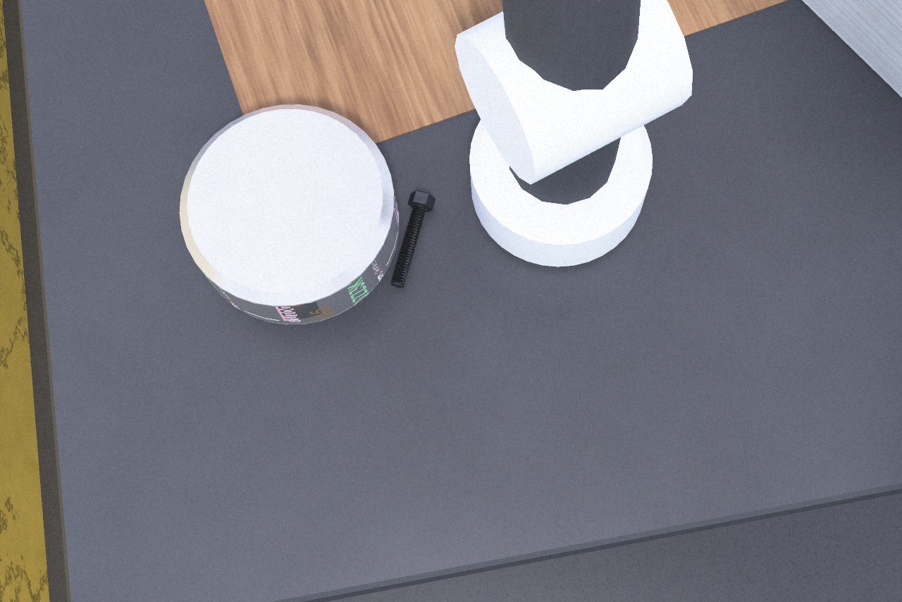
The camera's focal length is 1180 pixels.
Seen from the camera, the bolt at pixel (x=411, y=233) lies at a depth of 48.4 centimeters.
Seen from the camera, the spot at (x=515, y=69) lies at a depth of 36.6 centimeters.
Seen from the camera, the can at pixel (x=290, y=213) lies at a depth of 45.8 centimeters.
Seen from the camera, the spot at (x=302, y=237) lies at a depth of 45.5 centimeters.
